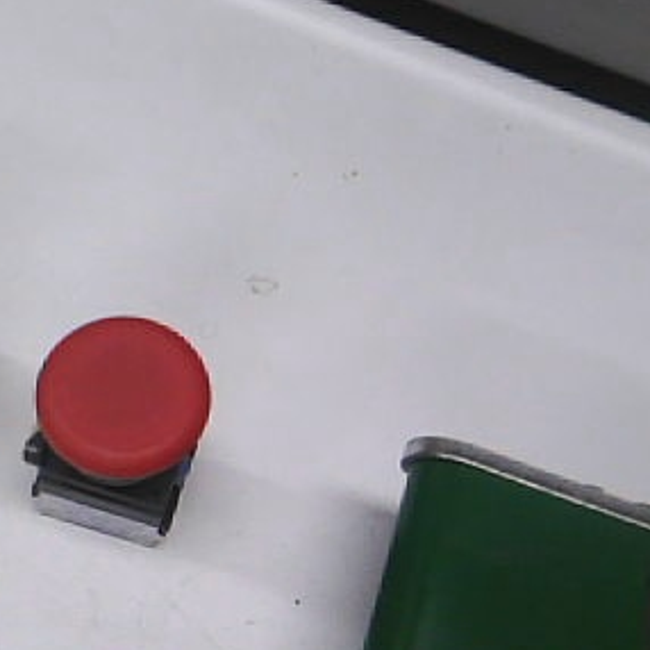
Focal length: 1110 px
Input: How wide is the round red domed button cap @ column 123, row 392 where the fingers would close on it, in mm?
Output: around 38 mm
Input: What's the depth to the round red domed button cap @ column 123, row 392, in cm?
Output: around 24.7 cm
